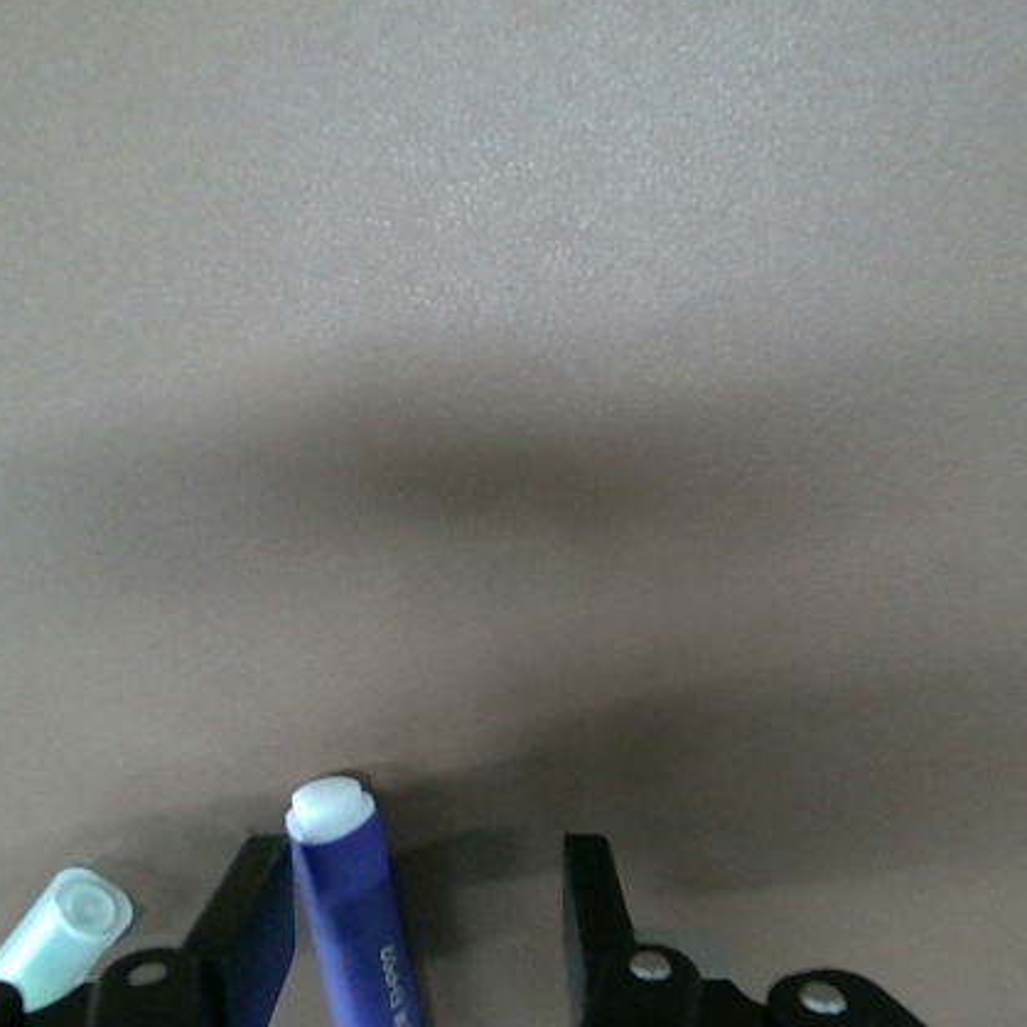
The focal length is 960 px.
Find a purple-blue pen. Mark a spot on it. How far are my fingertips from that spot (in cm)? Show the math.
Where the fingertips would meet: at (424, 886), depth ≈ 16.4 cm
Purple-blue pen: at (332, 821), depth ≈ 15.8 cm
Forward = object depth − fingertip depth = 15.8 − 16.4 = -0.6 cm
Right of the fingertips ≈ -1.5 cm
Down from the fingertips ≈ -1.3 cm
Total distance = √(forward² + right² + down²) = √((-0.6)² + (-1.5)² + (-1.3)²) = 2.1 cm
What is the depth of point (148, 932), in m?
0.175
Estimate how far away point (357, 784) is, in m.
0.164
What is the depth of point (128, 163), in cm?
14.6
